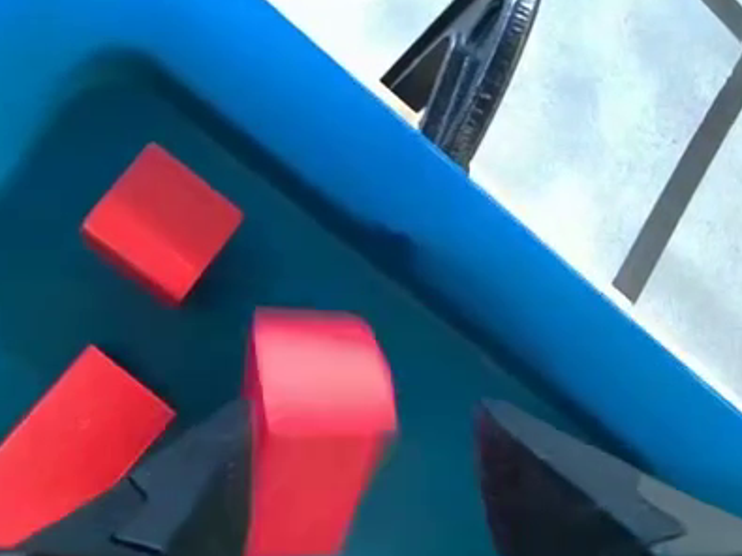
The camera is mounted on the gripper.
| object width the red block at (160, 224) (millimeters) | 31 |
